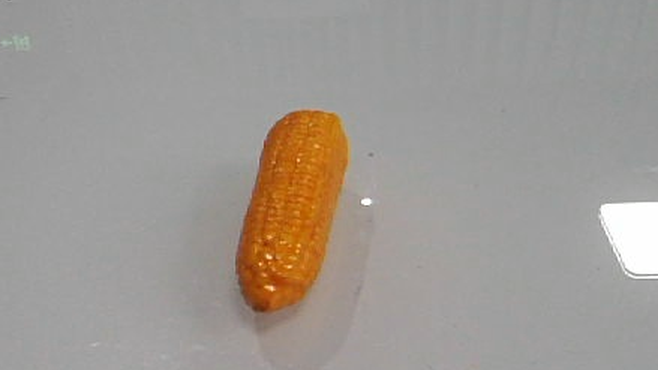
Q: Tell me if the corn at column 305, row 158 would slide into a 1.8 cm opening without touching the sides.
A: no
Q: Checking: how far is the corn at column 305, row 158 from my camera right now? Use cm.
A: 35.6 cm
